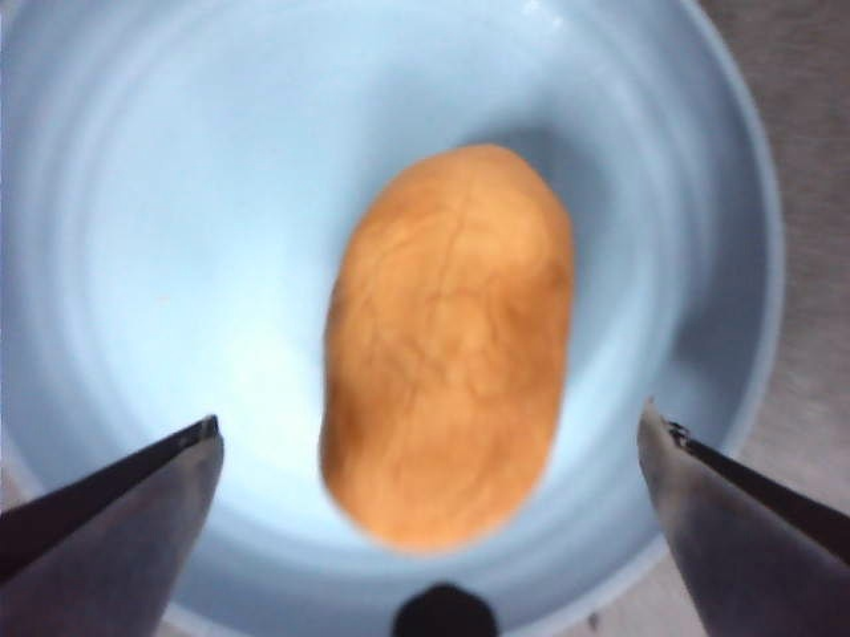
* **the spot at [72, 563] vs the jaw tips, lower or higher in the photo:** Lower
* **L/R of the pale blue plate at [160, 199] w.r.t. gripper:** Left
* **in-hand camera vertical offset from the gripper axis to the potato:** Up: 3 cm
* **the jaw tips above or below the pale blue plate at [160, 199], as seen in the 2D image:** Below
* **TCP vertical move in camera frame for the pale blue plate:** Up
